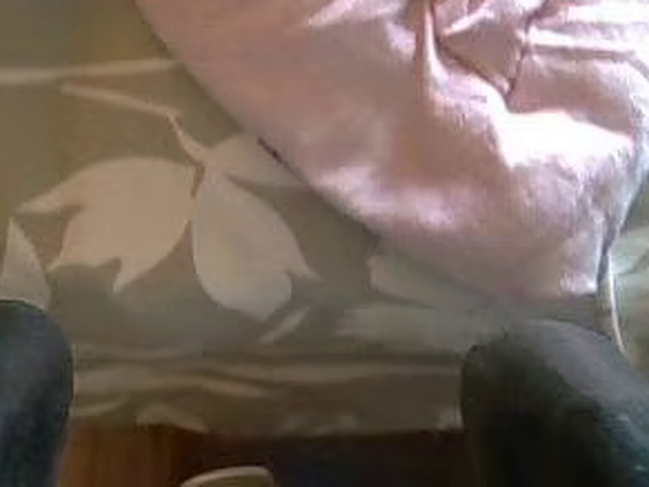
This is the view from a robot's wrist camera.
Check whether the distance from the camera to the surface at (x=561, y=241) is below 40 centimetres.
Yes.
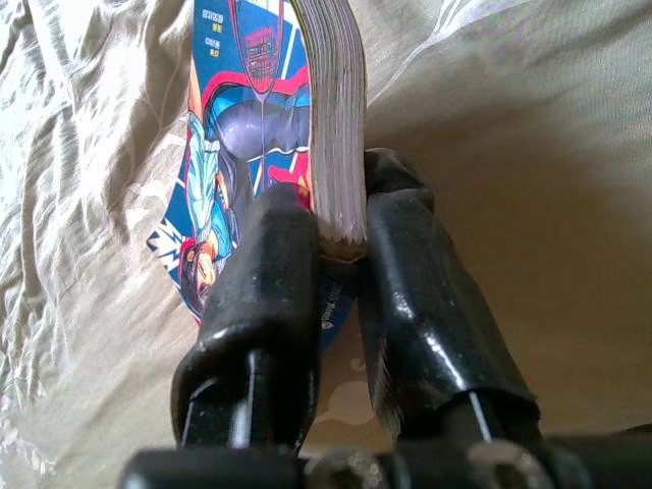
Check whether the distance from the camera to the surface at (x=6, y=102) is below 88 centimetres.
Yes.
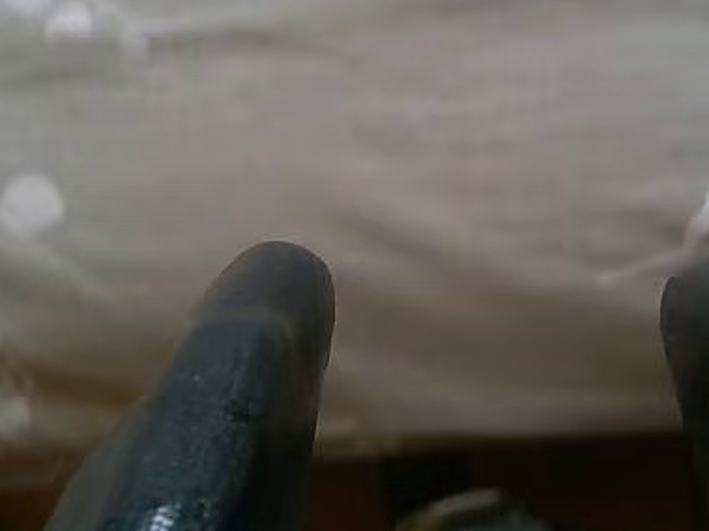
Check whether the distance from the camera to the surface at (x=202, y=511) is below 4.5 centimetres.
No.
